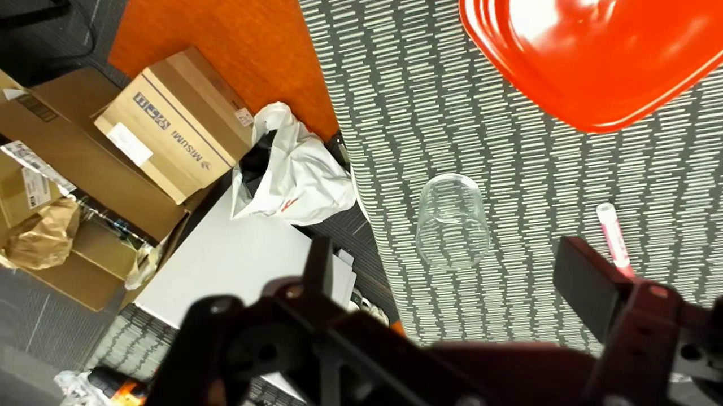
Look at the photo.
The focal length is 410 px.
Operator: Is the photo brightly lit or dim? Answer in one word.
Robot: Bright
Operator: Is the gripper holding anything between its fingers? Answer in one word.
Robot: No
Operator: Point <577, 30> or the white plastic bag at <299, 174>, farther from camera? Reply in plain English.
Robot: Looks like the white plastic bag at <299, 174>.
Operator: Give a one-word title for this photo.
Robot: Workspace
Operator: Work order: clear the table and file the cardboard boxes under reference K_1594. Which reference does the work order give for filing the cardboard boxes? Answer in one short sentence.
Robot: The boxes are to be filed under reference K_1594.
